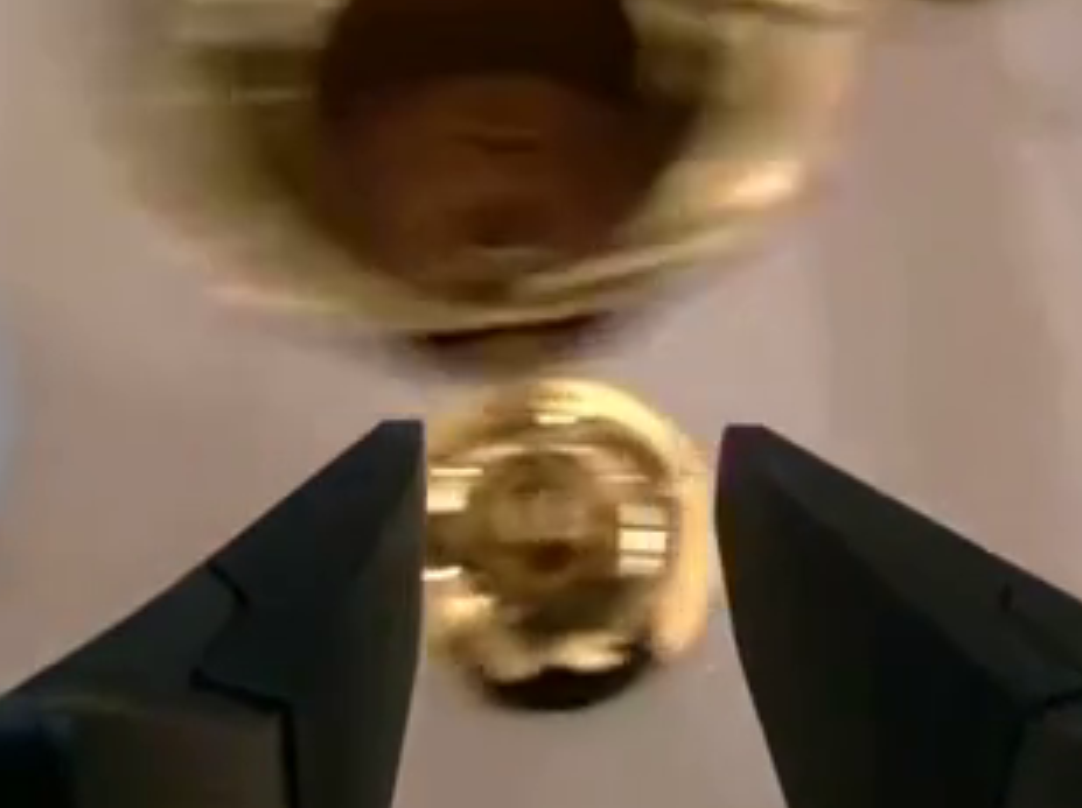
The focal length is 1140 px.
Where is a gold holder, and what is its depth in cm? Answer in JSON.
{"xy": [565, 578], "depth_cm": 22.2}
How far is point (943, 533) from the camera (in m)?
0.081
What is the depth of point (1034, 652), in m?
0.065
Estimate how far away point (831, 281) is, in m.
0.244
